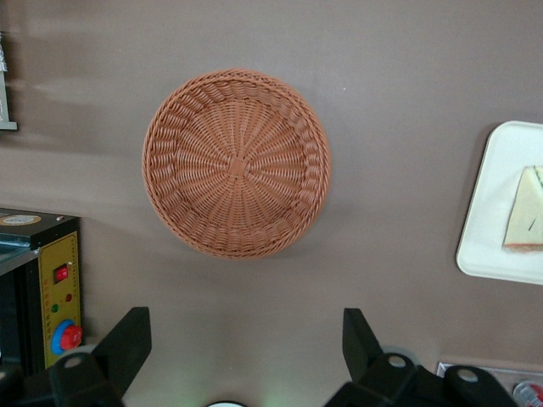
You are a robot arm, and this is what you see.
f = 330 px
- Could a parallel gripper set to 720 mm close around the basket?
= yes
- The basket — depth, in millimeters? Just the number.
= 541
